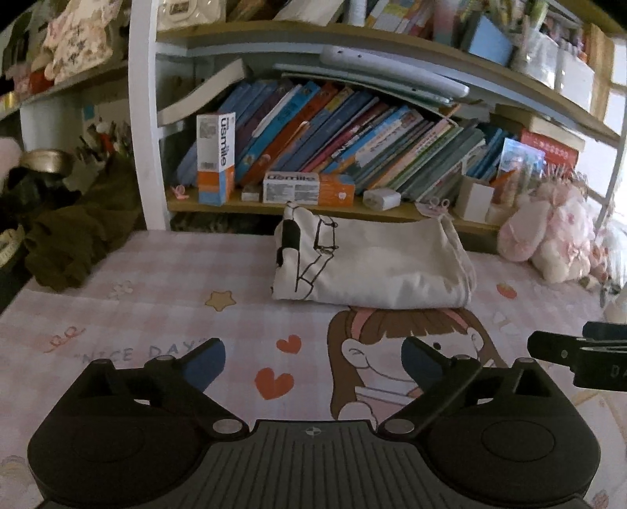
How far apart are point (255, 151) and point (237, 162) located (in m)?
0.035

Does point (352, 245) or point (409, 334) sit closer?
point (409, 334)

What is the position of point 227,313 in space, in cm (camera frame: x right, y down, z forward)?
(-9.2, 4.6, 29.9)

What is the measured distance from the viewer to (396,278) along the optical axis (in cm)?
31.0

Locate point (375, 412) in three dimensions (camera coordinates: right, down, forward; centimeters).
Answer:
(5.0, 11.8, 21.8)

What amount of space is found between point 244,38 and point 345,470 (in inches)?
19.86

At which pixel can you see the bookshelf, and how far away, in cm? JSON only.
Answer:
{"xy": [352, 213], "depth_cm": 44.8}

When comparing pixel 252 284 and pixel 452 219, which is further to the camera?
pixel 452 219

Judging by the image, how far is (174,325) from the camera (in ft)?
0.906

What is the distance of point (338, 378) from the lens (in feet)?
0.807

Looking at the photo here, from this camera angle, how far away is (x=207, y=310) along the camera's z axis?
0.300 m

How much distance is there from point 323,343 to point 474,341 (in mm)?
170

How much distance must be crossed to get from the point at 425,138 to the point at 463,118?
0.109 metres

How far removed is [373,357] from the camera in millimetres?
266

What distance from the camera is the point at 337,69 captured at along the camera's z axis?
348mm

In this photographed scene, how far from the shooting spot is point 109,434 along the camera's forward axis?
47mm

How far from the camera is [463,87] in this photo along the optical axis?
30.6 centimetres

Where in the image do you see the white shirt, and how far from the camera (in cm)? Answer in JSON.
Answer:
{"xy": [372, 262], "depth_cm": 32.2}

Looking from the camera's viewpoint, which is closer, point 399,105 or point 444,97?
point 444,97

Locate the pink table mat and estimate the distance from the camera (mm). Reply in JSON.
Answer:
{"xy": [164, 313], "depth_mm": 289}

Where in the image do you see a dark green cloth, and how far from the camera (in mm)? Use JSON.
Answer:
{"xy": [74, 243], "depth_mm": 294}
